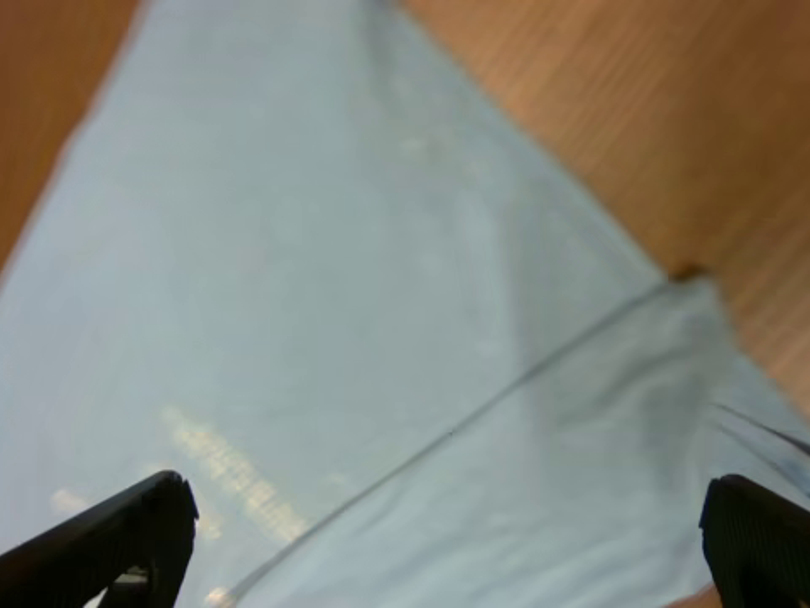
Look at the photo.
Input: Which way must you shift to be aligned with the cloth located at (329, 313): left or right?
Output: Left.
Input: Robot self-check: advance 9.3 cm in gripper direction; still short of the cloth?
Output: Yes.
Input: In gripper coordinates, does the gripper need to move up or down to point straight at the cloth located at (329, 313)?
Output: Down.
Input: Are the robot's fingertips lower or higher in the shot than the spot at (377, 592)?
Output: Higher.
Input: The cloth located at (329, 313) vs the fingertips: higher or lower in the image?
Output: Higher.
